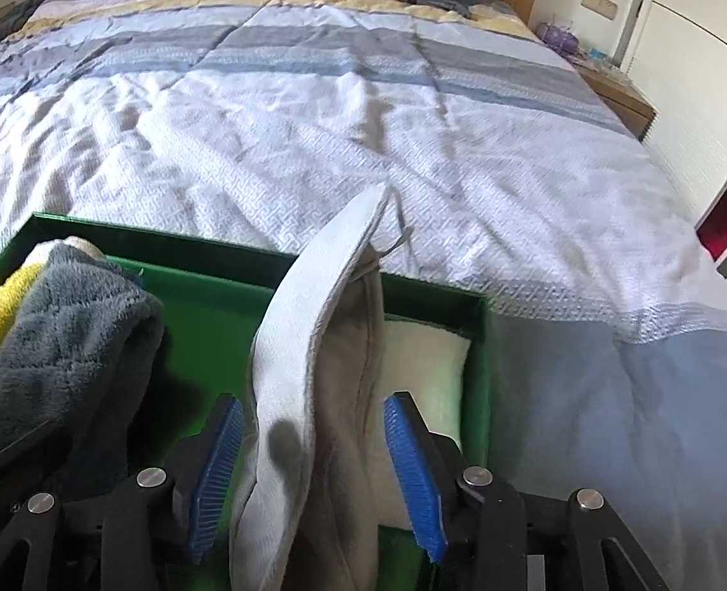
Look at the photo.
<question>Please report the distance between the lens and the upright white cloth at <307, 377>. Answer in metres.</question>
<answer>approximately 0.132 m</answer>
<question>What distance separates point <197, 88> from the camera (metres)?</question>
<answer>approximately 0.373 m</answer>
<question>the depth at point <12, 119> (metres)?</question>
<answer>approximately 0.324 m</answer>
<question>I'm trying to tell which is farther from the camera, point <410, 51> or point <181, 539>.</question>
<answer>point <410, 51></answer>
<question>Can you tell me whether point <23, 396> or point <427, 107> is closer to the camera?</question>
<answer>point <23, 396></answer>
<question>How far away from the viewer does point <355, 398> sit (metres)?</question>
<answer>approximately 0.157 m</answer>
